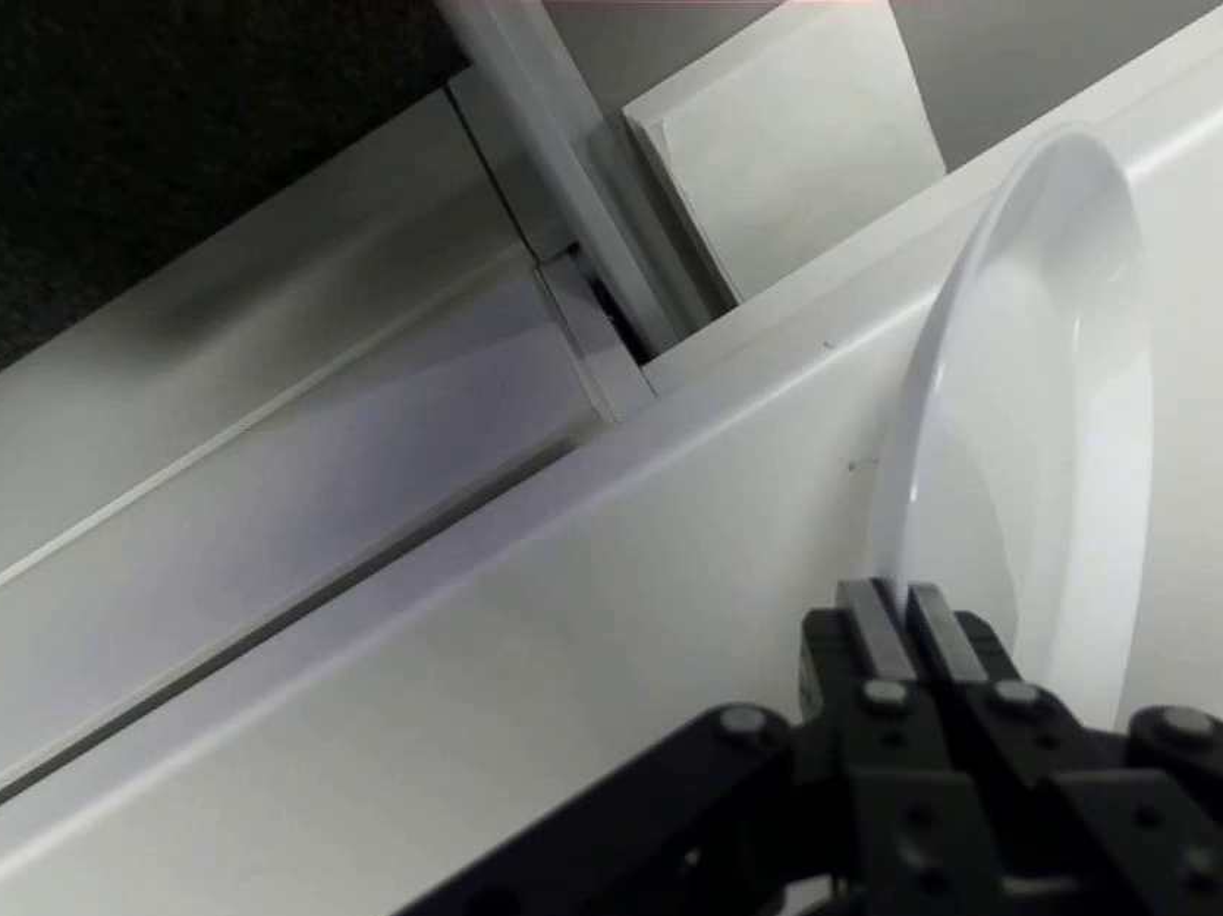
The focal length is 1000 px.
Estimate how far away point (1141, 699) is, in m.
0.427
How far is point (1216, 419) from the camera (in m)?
0.355
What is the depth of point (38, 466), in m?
0.645
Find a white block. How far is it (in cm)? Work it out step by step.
Pixel: (783, 129)
Edge pixels: (678, 206), (908, 62)
Size in pixels = √((908 - 678)² + (206 - 62)²) = 271 px
True size ≈ 11.1 cm
Distance = focal length · true size / size in pixels = 1000 · 11.1 / 271 = 41.0 cm
